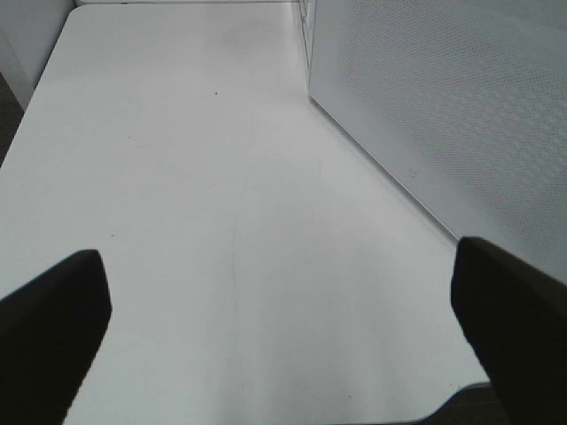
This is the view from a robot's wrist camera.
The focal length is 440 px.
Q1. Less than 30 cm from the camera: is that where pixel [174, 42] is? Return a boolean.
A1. false

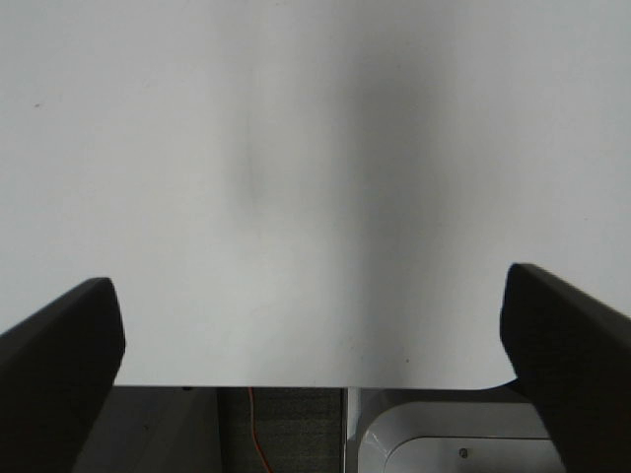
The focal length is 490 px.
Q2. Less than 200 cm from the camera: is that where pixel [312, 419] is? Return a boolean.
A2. true

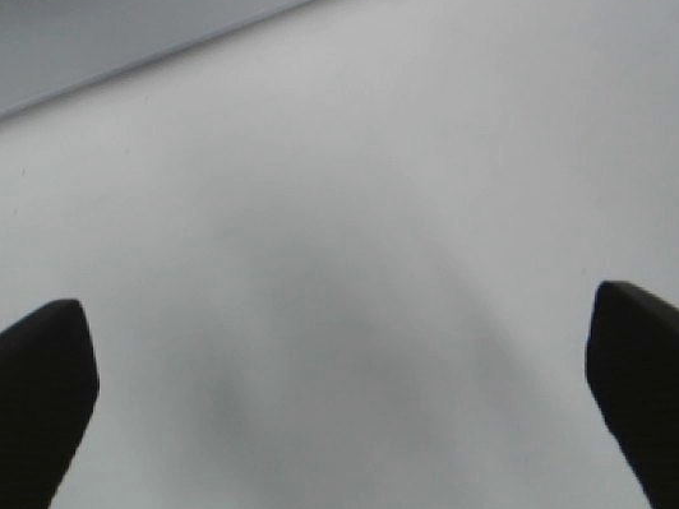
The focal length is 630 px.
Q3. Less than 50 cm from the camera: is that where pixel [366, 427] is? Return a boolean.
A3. true

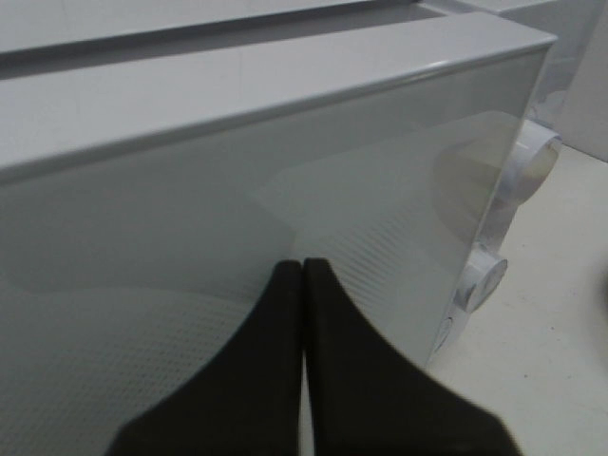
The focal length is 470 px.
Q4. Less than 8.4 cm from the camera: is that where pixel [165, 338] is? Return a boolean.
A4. false

